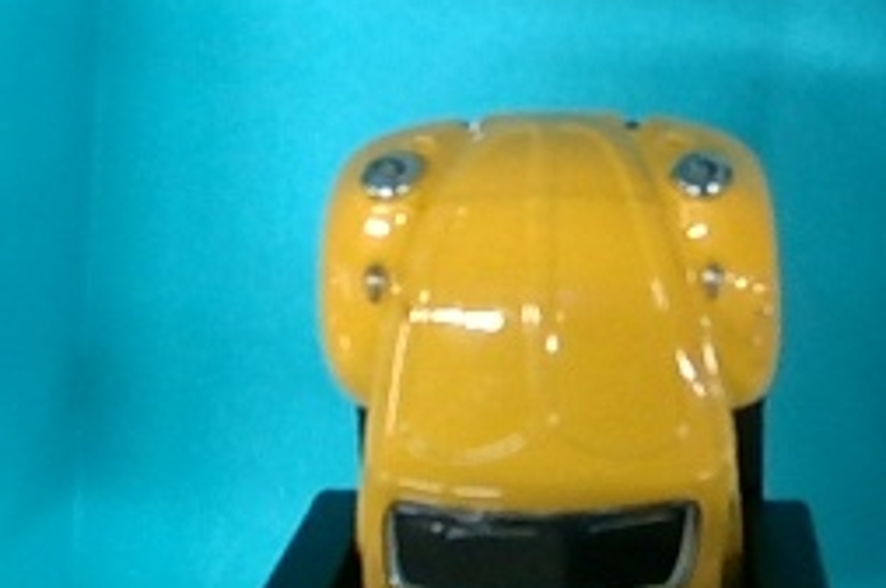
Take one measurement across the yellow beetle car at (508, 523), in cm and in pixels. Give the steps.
Actual size ≈ 4.0 cm
Edges: (355, 523), (754, 523)
Apparent size = 754 - 355 = 399 px
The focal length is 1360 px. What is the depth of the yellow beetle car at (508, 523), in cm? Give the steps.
Depth = focal length * actual size / apparent size = 1360 * 4.0 / 399 = 13.6 cm
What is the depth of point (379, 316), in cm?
14.1
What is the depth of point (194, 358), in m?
0.27
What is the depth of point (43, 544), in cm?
27.1
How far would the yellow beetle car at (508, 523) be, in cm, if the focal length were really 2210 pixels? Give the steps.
Depth = focal length * actual size / apparent size = 2210 * 4.0 / 399 = 22.2 cm
